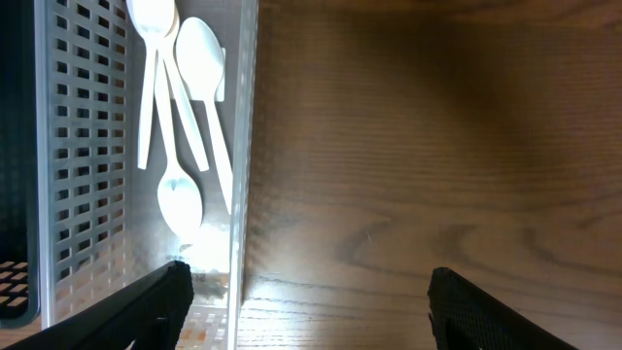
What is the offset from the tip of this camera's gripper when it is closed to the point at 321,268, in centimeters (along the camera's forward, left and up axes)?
(19.8, -1.2, -5.3)

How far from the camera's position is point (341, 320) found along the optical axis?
300 millimetres

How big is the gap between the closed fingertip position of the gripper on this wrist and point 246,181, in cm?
19.4

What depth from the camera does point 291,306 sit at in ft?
0.973

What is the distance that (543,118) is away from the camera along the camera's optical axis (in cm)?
28.1

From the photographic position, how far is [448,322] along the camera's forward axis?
8.3 cm

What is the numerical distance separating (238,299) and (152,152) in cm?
15.4

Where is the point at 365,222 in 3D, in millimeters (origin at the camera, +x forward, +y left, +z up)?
(288, -53, -44)

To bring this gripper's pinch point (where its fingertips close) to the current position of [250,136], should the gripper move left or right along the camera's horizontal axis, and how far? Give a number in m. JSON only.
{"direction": "left", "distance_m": 0.050}

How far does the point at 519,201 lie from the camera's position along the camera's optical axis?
289mm

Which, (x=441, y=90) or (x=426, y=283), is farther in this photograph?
(x=426, y=283)

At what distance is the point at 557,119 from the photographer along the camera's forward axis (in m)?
0.281

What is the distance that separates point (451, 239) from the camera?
0.292 metres

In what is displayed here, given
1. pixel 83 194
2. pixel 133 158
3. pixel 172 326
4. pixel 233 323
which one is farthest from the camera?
pixel 233 323

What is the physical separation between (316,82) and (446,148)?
0.130 metres

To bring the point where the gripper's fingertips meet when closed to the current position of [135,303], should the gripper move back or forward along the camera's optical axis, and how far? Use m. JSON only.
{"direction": "back", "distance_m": 0.024}

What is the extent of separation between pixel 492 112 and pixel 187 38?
27.1cm

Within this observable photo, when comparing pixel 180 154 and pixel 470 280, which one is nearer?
pixel 180 154

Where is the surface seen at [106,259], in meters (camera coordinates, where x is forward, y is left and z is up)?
(0.255, 0.164, -0.070)

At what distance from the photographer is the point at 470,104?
0.278m

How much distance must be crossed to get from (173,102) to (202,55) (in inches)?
1.82

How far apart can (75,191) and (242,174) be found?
12.0 cm

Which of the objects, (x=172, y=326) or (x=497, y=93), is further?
(x=497, y=93)

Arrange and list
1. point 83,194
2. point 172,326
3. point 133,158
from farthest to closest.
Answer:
point 133,158
point 83,194
point 172,326

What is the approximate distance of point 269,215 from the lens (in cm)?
28.5

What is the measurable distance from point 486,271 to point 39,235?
0.356 meters

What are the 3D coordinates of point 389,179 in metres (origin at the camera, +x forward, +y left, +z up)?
(0.284, -0.073, -0.005)
